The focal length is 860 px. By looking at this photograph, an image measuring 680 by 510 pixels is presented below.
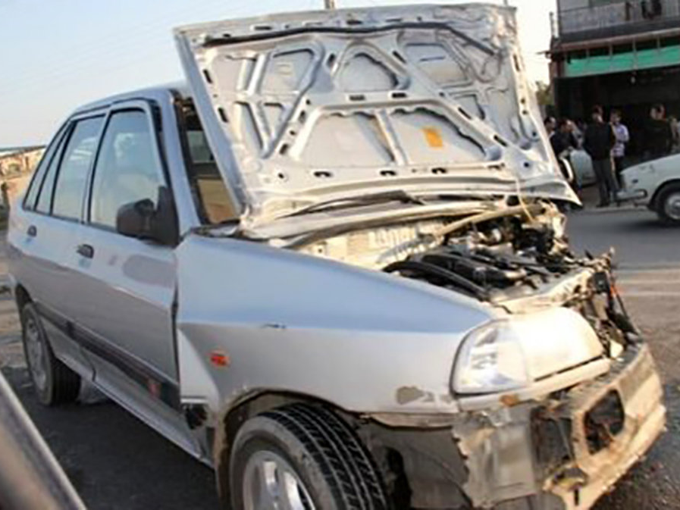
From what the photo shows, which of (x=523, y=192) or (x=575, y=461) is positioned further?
(x=523, y=192)

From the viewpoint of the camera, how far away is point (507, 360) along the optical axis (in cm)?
255

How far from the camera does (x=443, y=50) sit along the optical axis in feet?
14.4

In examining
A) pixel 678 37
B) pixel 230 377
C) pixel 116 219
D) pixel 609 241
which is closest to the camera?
pixel 230 377

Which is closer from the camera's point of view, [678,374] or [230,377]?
[230,377]

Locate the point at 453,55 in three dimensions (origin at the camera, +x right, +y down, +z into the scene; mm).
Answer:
(581, -1019, 4387)

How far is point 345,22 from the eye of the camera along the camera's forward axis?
419 cm

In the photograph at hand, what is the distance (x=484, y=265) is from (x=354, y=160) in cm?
96

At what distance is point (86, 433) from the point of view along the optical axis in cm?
494

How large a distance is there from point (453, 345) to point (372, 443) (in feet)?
1.44

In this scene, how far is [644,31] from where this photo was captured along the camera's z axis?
23790 millimetres

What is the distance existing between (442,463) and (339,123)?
1.90 m

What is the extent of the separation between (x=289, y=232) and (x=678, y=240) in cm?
832

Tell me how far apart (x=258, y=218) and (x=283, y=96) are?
2.63 feet

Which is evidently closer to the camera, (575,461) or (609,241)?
(575,461)

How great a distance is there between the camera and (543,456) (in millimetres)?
2557

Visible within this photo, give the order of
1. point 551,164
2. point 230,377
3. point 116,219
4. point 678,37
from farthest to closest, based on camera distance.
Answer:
1. point 678,37
2. point 551,164
3. point 116,219
4. point 230,377

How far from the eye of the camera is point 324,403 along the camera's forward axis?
278 centimetres

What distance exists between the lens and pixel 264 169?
11.5 ft

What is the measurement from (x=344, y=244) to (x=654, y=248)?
741 cm

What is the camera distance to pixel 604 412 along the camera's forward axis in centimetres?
278

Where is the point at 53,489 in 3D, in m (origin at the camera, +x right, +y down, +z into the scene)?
(-0.39, 0.32, 1.18)

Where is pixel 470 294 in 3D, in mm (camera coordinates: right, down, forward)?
(440, 133, 2896)
